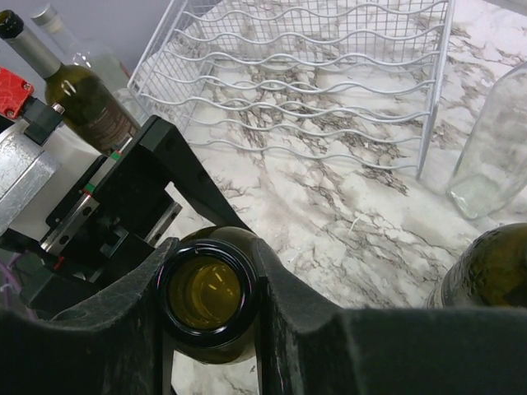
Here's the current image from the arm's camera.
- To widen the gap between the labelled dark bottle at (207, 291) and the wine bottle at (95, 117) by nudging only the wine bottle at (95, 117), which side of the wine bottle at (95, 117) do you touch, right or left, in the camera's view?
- right
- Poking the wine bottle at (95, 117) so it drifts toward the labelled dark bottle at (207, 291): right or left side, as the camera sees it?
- left
